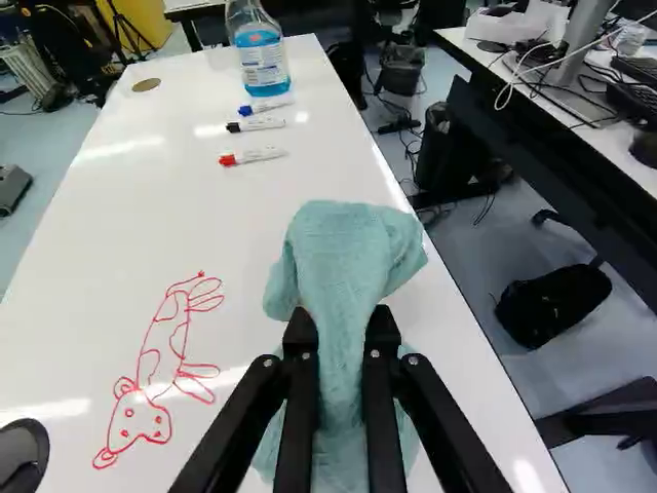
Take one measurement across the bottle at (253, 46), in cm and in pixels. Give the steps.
True size: about 9.8 cm
Endpoints: (238, 52), (282, 38)
Size in pixels = sqrt((282 - 238)^2 + (52 - 38)^2) = 46 px
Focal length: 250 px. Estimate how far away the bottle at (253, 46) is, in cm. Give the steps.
Distance = focal length * true size / size in pixels = 250 * 9.8 / 46 = 53.3 cm
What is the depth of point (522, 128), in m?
0.590
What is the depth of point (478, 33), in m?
0.707
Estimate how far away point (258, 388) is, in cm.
11.1
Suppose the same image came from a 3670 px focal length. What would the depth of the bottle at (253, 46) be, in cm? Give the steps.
Distance = focal length * true size / size in pixels = 3670 * 9.8 / 46 = 781.9 cm
